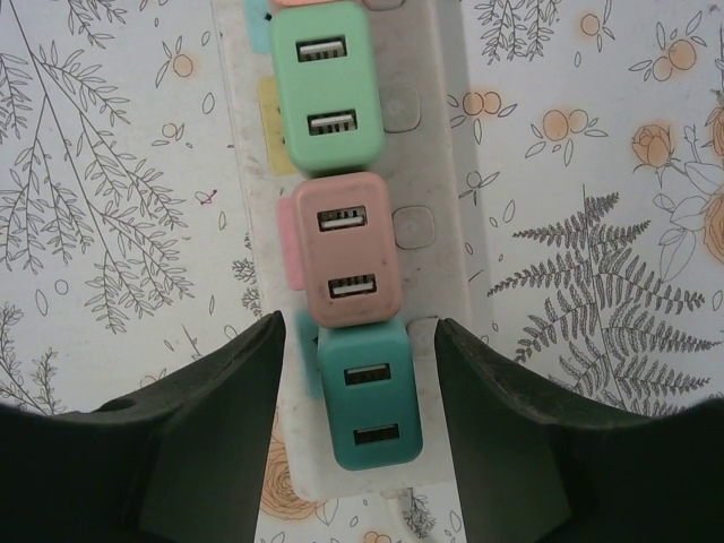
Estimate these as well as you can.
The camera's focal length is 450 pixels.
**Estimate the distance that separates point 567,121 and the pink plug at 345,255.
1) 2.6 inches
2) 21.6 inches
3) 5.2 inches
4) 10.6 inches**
3)

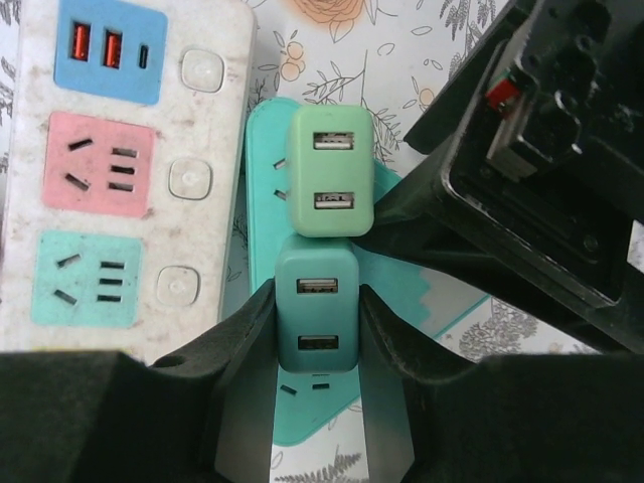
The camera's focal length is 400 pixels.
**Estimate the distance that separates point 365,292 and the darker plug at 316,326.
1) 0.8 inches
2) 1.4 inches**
1)

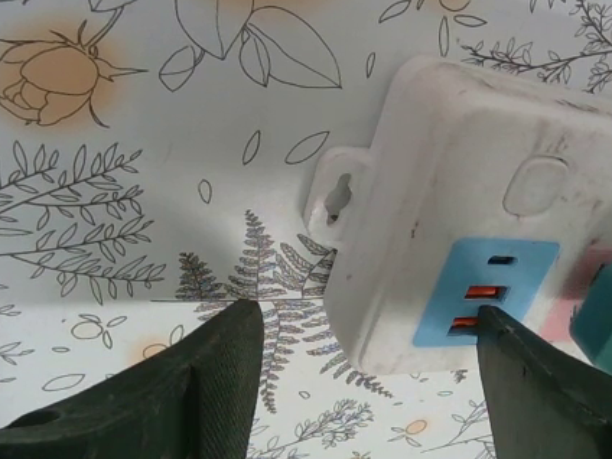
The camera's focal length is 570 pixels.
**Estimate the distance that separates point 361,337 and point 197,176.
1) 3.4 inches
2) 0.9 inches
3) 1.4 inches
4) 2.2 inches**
4)

